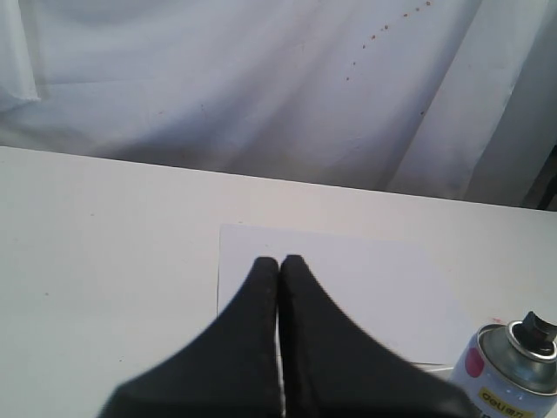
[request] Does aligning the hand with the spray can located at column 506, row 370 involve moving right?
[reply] yes
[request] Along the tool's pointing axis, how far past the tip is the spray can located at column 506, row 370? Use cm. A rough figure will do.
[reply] approx. 13 centimeters
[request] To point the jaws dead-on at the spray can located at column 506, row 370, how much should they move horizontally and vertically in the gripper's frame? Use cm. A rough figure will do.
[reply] 15 centimeters to the right; 14 centimeters down
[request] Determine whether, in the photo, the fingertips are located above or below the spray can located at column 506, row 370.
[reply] above
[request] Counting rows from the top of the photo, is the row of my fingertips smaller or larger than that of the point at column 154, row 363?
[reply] smaller
